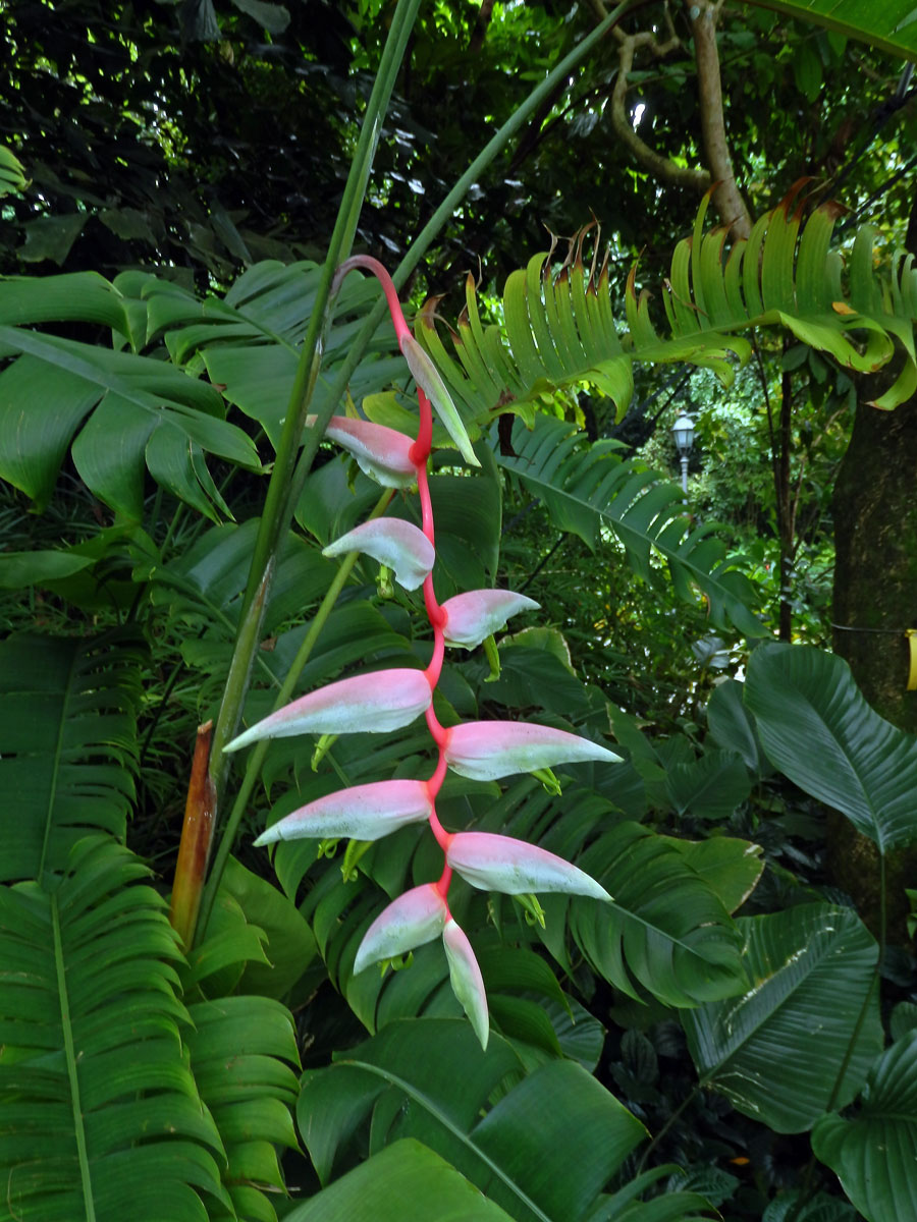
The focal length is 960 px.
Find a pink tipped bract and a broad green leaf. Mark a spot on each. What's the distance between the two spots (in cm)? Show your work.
Pink tipped bract: pixel (348, 708), depth ~ 55.0 cm
Broad green leaf: pixel (793, 1019), depth ~ 126.8 cm
Difference in the image plane ~ 70.1 cm
Depth difference = 126.8 - 55.0 = 71.8 cm
Straight-line distance = sqrt(difference in the image plane**2 + depth difference**2) = sqrt(70.1**2 + 71.8**2) = 100.3 cm
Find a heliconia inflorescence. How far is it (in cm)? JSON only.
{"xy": [416, 696], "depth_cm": 56.3}
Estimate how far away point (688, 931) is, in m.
1.004
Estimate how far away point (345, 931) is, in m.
0.996
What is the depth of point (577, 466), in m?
1.813
